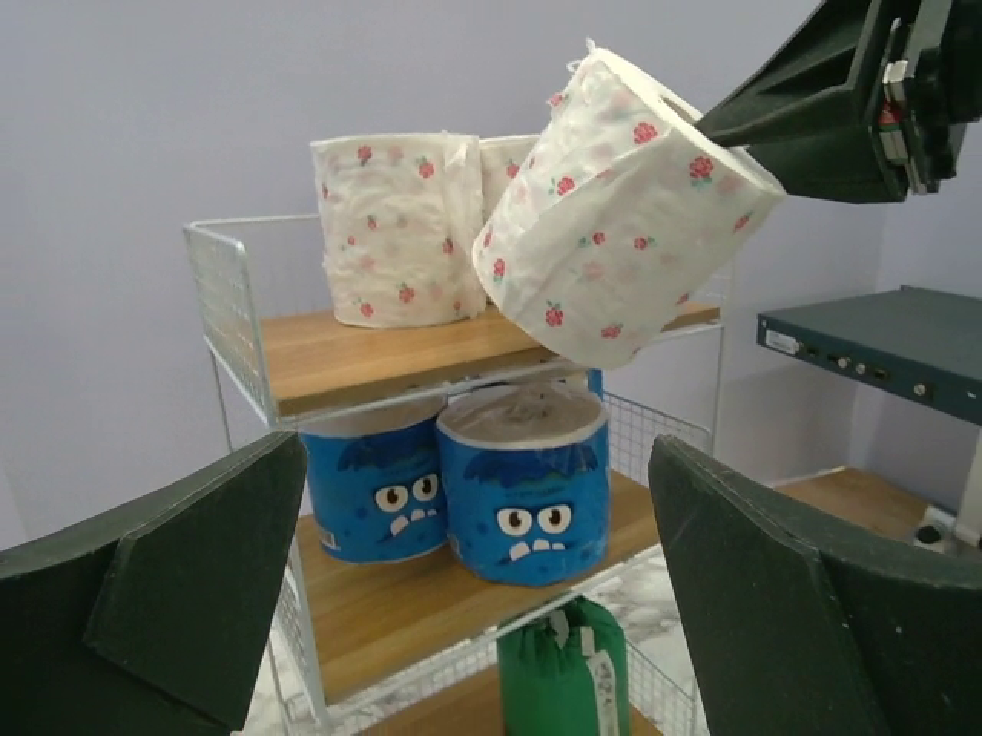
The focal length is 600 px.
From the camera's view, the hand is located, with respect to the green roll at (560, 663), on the left.
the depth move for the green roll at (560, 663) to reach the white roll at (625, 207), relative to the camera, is closer
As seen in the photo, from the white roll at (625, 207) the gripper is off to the left.
